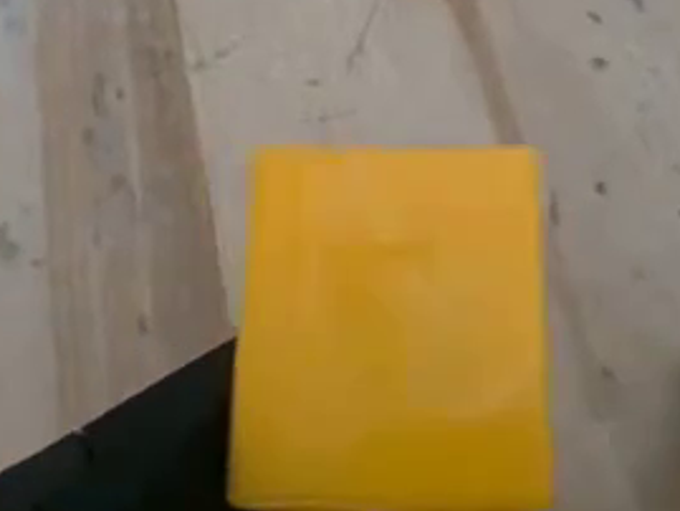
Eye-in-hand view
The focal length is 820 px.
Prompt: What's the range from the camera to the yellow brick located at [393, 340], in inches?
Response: 3.1in.

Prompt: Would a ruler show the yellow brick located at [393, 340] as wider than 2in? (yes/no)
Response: no

